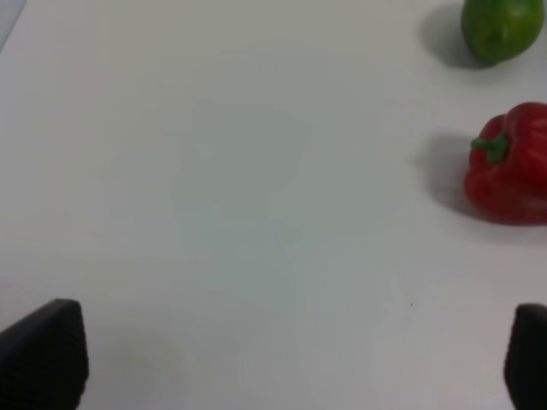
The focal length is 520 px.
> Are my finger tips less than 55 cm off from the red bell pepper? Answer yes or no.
Yes.
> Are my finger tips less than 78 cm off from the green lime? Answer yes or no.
Yes.
